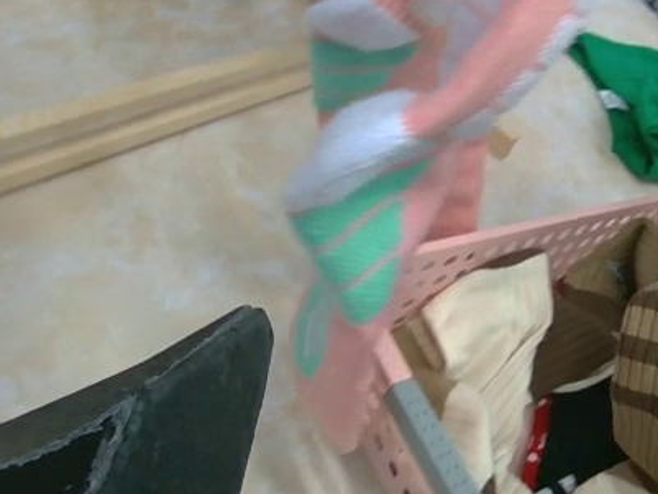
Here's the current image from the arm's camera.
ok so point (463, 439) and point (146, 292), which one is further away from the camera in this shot point (146, 292)
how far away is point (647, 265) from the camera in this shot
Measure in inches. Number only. 17.4
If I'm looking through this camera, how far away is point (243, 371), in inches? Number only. 5.4
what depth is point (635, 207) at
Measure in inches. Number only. 17.1
